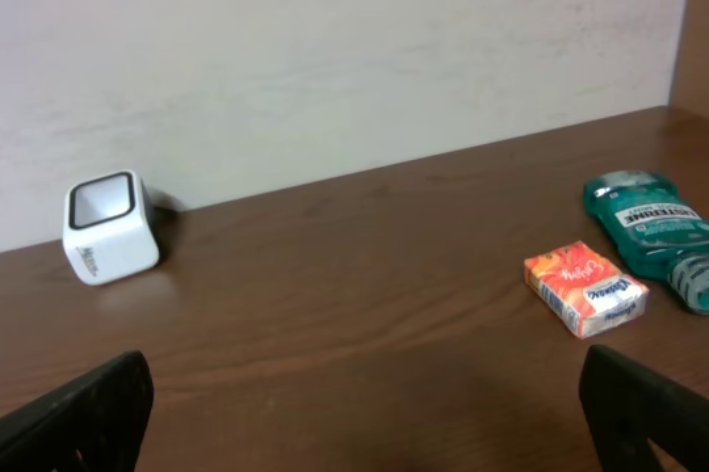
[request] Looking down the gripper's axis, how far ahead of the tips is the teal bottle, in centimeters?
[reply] Looks like 21.2 cm.
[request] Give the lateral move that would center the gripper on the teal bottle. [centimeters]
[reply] It's 23.5 cm to the right.
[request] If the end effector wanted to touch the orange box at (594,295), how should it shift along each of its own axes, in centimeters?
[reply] The gripper should go 16.4 cm to the right, 9.1 cm down and 18.2 cm forward.
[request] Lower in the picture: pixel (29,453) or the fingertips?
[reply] In the picture, pixel (29,453) appears lower than the fingertips.
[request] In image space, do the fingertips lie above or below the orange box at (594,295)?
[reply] The fingertips appear below the orange box at (594,295) in the image.
